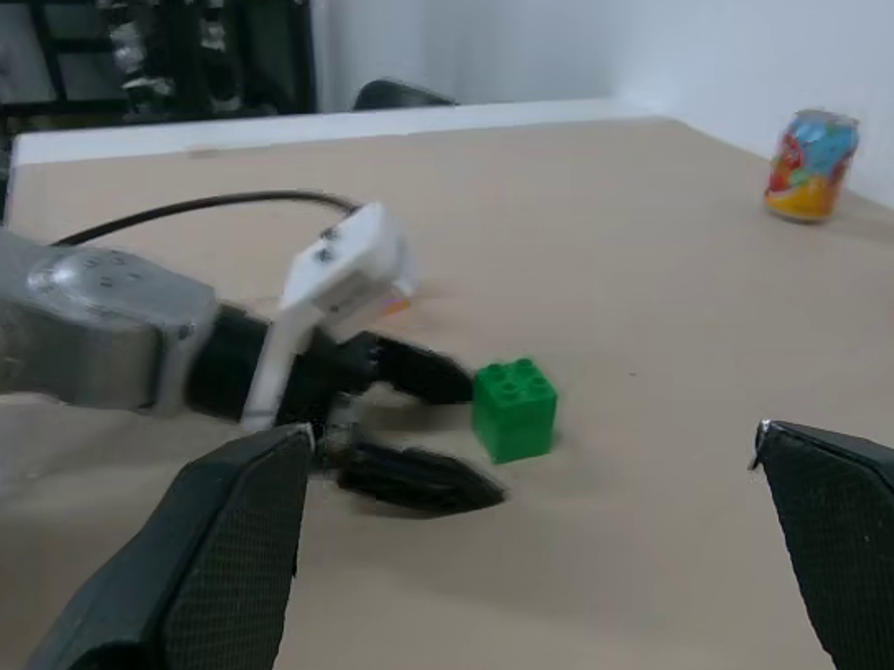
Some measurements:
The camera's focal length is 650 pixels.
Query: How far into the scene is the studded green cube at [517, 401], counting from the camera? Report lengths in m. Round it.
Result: 0.29 meters
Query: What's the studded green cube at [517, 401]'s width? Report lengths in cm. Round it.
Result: 4 centimeters
